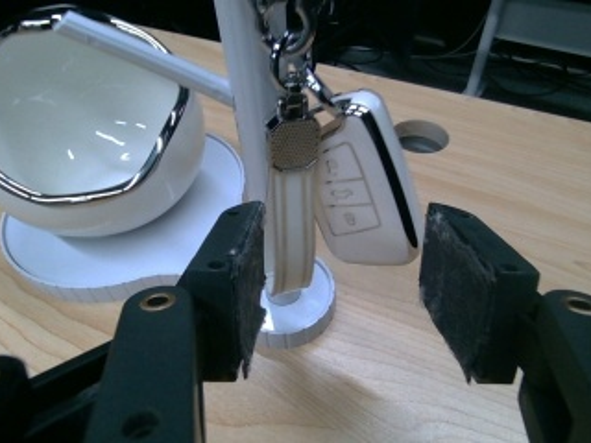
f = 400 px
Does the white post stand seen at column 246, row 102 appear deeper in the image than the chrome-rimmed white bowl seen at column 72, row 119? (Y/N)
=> N
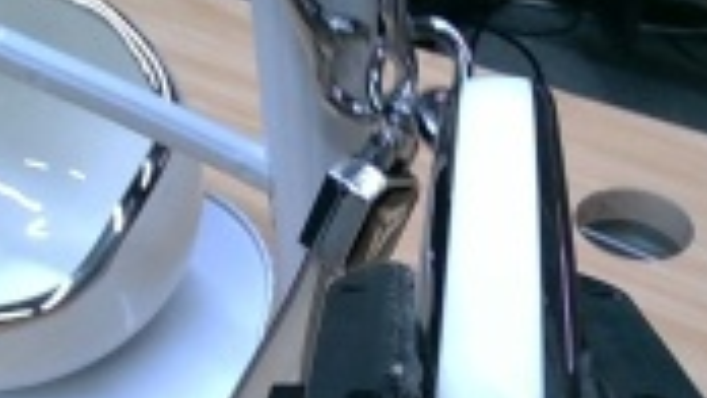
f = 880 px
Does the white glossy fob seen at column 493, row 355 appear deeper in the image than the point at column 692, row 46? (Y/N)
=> N
